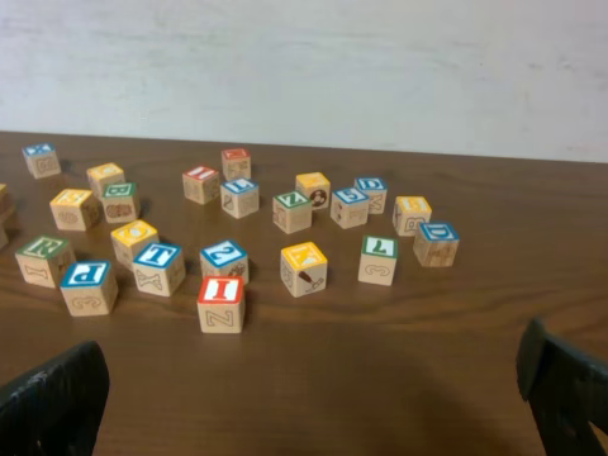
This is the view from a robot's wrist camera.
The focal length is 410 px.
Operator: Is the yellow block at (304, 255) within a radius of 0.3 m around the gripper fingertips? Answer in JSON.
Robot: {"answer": true}
